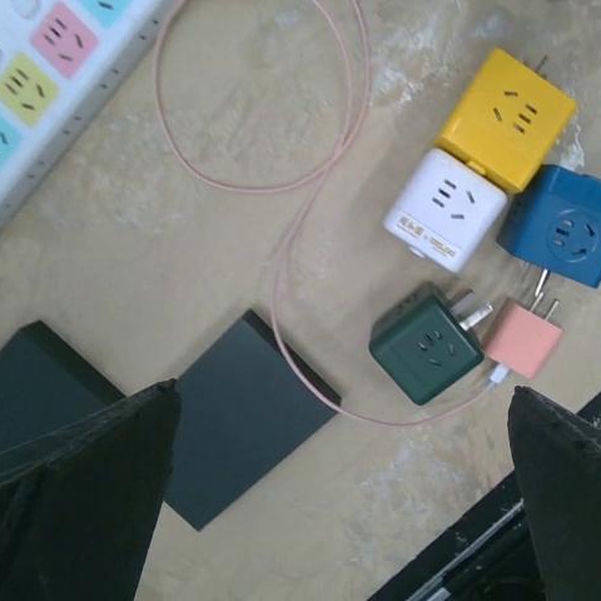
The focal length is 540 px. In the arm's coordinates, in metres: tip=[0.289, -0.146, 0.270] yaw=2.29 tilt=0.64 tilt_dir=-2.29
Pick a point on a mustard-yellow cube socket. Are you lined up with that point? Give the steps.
Mustard-yellow cube socket: at (513, 112)
Going straight down, the gripper lands at: (389, 266)
Gap right in the image ≈ 0.071 m
Gap up in the image ≈ 0.099 m
Image right, in the arm's axes = (cos(yaw), sin(yaw)) = (cos(2.29), sin(2.29)) = (-0.659, 0.752)
Image up, in the arm's axes = (-sin(yaw), cos(yaw)) = (-0.752, -0.659)
Move = gap right × image right + gap up × image up = 0.071 × (-0.659, 0.752) + 0.099 × (-0.752, -0.659) = (-0.121, -0.012) m
New position = tip + move = (0.289, -0.146) + (-0.121, -0.012) = (0.168, -0.158) m
Distance to move = √((-0.121)² + (-0.012)²) = 0.122 m
Lined up (within 0.02 m)? 0.122 ≥ 0.02, so no
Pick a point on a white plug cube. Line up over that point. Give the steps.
White plug cube: at (447, 209)
Going straight down, the gripper lands at: (389, 266)
Gap right in the image ≈ 0.037 m
Gap up in the image ≈ 0.044 m
Image right, in the arm's axes = (cos(yaw), sin(yaw)) = (cos(2.29), sin(2.29)) = (-0.659, 0.752)
Image up, in the arm's axes = (-sin(yaw), cos(yaw)) = (-0.752, -0.659)
Move = gap right × image right + gap up × image up = 0.037 × (-0.659, 0.752) + 0.044 × (-0.752, -0.659) = (-0.057, -0.001) m
New position = tip + move = (0.289, -0.146) + (-0.057, -0.001) = (0.232, -0.147) m
Distance to move = √((-0.057)² + (-0.001)²) = 0.057 m
Lined up already (within 0.02 m)? 0.057 ≥ 0.02, so no
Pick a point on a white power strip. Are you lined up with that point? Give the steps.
White power strip: at (41, 61)
Going straight down, the gripper lands at: (389, 266)
Gap right in the image ≈ -0.223 m
Gap up in the image ≈ 0.132 m
Image right, in the arm's axes = (cos(yaw), sin(yaw)) = (cos(2.29), sin(2.29)) = (-0.659, 0.752)
Image up, in the arm's axes = (-sin(yaw), cos(yaw)) = (-0.752, -0.659)
Move = gap right × image right + gap up × image up = -0.223 × (-0.659, 0.752) + 0.132 × (-0.752, -0.659) = (0.048, -0.255) m
New position = tip + move = (0.289, -0.146) + (0.048, -0.255) = (0.337, -0.401) m
Distance to move = √(0.048² + (-0.255)²) = 0.259 m
Lined up (within 0.02 m)? 0.259 ≥ 0.02, so no
